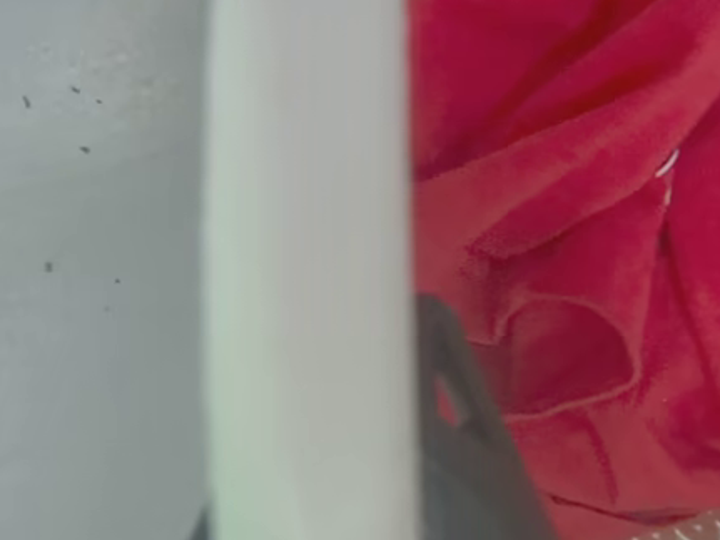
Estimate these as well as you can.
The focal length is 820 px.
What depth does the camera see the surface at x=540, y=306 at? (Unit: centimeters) 16.5cm
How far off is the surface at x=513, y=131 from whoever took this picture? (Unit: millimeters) 152mm
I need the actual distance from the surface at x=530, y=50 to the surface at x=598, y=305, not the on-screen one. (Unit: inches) 2.0in
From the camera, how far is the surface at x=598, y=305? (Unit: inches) 6.0in
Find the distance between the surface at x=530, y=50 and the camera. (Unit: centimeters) 15.4cm
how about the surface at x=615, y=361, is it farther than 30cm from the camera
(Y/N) N
